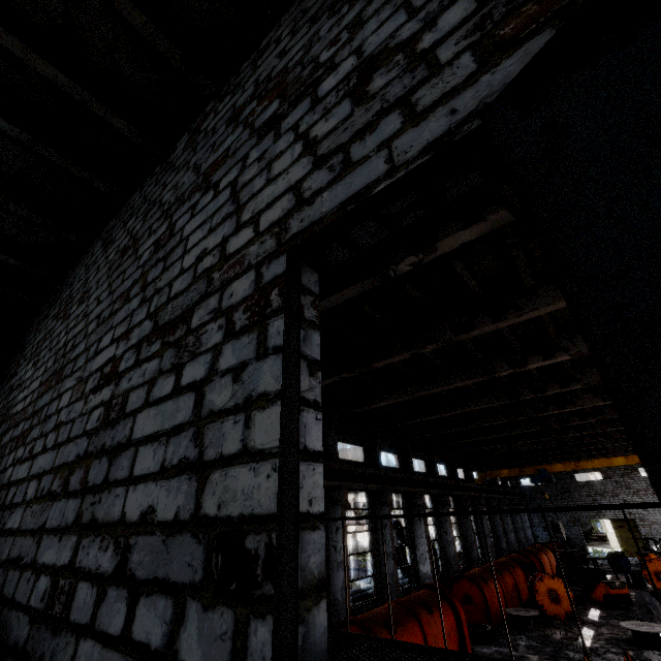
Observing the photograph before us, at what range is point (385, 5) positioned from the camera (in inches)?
94.9

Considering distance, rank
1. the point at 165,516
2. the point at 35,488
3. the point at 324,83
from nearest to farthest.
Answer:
the point at 165,516 < the point at 324,83 < the point at 35,488

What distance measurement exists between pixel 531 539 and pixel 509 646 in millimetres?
53288

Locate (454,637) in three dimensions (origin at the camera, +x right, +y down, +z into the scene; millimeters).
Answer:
(4989, 12318, 13250)

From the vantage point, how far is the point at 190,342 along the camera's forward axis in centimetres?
239

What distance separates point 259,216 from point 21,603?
353cm

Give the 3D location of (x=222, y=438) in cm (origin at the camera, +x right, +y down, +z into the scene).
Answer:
(-57, 57, 173)

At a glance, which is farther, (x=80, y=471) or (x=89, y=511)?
(x=80, y=471)

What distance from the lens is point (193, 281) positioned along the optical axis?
2787 millimetres

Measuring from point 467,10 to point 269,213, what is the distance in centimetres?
157

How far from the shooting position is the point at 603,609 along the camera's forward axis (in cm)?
1906

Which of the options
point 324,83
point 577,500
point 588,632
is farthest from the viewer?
point 577,500

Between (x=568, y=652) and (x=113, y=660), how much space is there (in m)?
19.9

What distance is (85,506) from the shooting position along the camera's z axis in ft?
8.19

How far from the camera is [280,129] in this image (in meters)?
2.81

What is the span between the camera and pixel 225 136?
12.4ft

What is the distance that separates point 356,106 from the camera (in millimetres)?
2129

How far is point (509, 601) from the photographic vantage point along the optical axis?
19.0 m

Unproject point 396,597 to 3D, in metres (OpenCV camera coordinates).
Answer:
(3.43, 13.96, 17.28)

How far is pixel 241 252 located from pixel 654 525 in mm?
54541

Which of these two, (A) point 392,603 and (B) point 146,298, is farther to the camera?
(A) point 392,603

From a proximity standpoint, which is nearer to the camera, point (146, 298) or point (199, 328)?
point (199, 328)

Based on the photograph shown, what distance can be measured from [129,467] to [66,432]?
6.02 feet
